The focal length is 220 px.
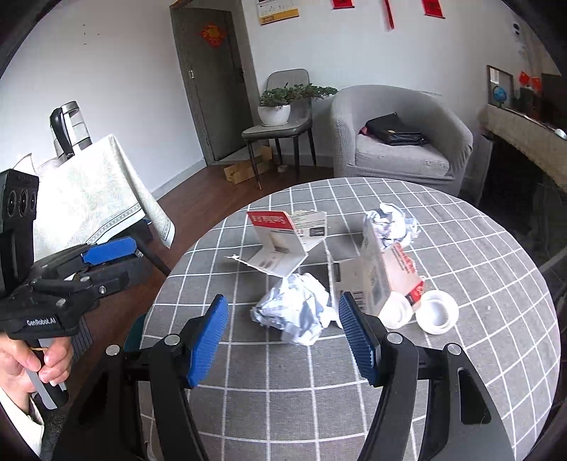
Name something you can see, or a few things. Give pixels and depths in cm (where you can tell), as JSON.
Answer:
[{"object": "crumpled paper ball", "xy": [293, 312], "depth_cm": 14.5}, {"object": "white cloth", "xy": [95, 198]}, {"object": "teal bin", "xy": [136, 329], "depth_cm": 45.6}, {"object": "torn white box", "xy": [375, 279], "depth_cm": 15.1}, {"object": "red-and-white card package", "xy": [279, 244], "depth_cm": 21.7}, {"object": "grey checked cloth", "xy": [501, 366]}]

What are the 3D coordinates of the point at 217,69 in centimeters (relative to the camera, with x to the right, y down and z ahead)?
(-74.9, -195.6, 185.9)

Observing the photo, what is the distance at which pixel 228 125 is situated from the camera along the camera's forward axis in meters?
2.310

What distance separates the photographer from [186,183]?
1.978m

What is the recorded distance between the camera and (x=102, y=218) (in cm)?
47.7

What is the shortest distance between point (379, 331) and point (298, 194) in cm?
27.7

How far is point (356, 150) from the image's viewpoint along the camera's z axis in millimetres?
893

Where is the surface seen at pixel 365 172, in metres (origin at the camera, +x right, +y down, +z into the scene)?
(0.382, -0.308, 0.921)

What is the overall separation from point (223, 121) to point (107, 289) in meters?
2.618

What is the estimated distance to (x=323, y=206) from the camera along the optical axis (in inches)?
11.75

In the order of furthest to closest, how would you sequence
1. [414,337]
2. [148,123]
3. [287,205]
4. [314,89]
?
[148,123], [314,89], [287,205], [414,337]

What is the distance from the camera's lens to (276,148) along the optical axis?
1.743m

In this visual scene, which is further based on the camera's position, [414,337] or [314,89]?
[314,89]

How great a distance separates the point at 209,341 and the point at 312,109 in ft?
5.389

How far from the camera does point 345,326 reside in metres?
0.102

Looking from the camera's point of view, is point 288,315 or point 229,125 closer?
point 288,315

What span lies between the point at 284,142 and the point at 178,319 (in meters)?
1.731

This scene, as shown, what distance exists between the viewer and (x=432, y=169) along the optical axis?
0.791m
